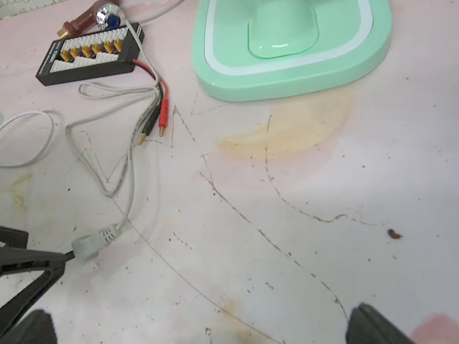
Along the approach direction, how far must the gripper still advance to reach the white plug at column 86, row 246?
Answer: That'd be 0.145 m.
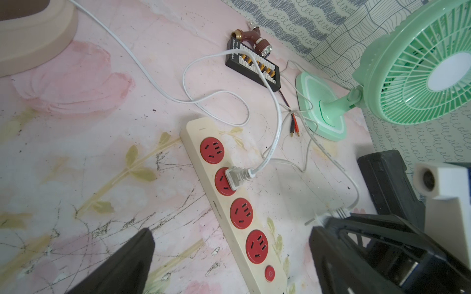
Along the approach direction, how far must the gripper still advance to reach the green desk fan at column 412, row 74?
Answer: That'd be 0.244 m.
